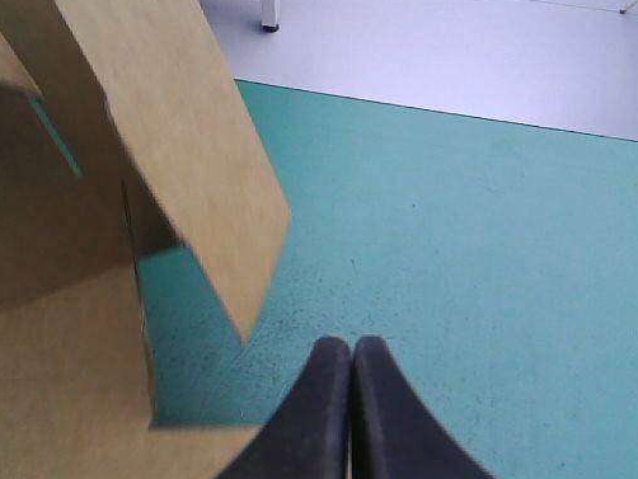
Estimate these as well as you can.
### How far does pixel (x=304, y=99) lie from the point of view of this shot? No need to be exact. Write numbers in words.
Sixty-seven centimetres

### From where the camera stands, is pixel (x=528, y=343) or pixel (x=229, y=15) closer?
Pixel (x=528, y=343)

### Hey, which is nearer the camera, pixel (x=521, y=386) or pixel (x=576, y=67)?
Pixel (x=521, y=386)

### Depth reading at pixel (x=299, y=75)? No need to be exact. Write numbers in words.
One hundred ninety-six centimetres

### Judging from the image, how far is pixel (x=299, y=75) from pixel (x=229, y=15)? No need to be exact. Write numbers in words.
Thirty-nine centimetres

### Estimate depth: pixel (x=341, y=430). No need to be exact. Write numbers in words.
Nine centimetres

